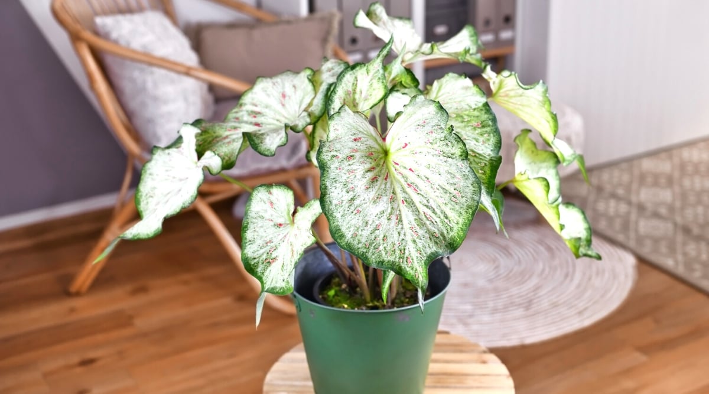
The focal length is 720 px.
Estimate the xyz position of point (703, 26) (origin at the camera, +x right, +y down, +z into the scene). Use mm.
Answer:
(1375, -673, 2854)

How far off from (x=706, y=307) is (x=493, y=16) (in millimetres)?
1255

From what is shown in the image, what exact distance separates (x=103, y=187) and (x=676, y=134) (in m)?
2.29

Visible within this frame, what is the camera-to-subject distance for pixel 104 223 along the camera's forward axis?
2.49 metres

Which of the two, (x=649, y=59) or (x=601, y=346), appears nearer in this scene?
(x=601, y=346)

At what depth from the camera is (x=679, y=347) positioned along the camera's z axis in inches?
66.1

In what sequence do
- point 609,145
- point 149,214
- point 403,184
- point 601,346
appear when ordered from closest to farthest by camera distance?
point 403,184, point 149,214, point 601,346, point 609,145

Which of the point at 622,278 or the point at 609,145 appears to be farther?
the point at 609,145

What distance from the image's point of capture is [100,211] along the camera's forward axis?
8.52 feet

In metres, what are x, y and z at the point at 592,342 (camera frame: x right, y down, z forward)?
(0.56, 0.34, 1.71)

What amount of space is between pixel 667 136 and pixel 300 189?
1626 mm

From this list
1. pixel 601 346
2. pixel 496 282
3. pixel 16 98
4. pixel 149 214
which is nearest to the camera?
pixel 149 214

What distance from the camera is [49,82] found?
2.40m

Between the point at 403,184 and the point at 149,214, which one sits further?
the point at 149,214

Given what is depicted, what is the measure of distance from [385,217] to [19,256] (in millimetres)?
1917

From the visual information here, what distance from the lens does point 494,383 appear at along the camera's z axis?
102 cm

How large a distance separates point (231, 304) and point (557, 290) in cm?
88

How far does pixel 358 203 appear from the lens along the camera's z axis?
2.31ft

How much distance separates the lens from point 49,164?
2.49m

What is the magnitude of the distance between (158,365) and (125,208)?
461mm

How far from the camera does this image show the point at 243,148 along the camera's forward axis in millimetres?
929

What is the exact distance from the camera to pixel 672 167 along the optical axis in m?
2.79

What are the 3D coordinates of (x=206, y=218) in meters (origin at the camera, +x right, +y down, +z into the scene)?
(-0.37, 0.05, 1.82)
